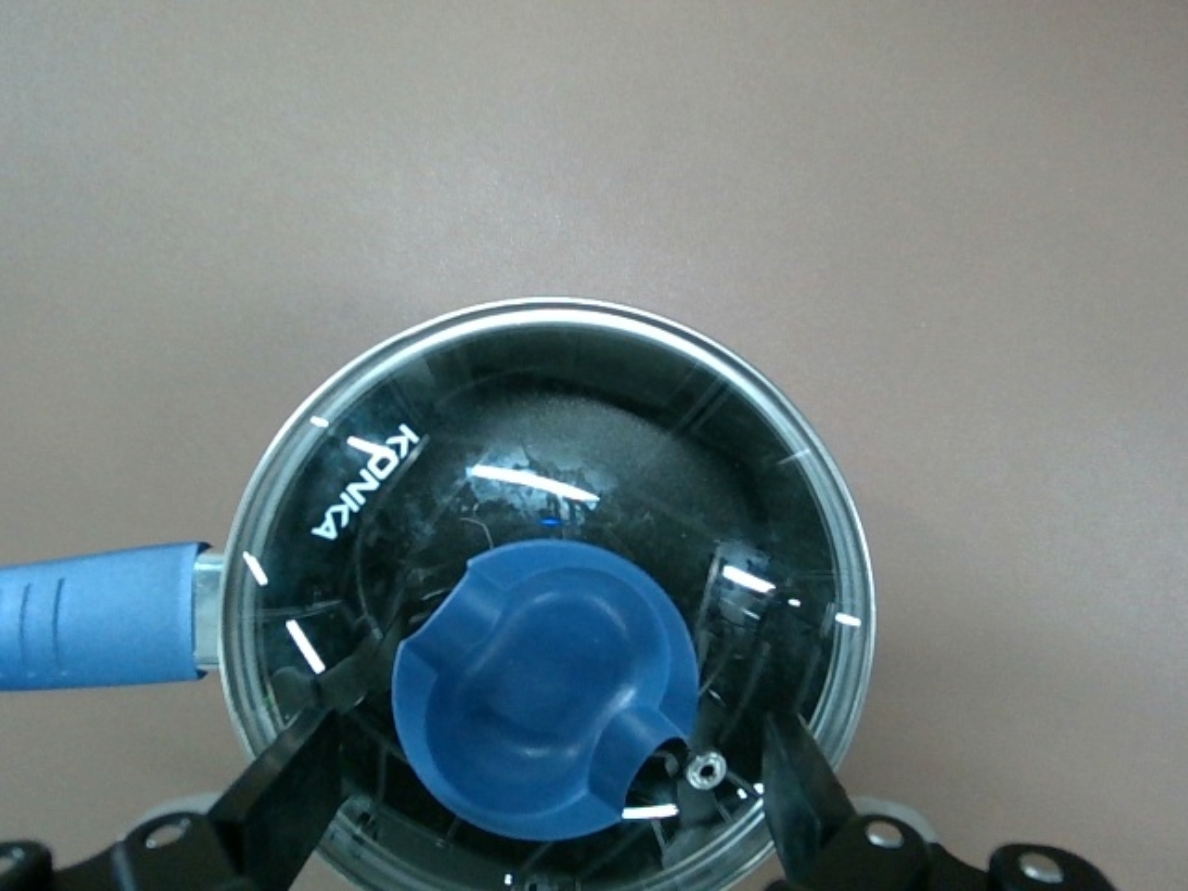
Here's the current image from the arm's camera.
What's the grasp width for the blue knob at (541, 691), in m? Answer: 0.051 m.
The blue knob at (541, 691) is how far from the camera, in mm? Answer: 147 mm.
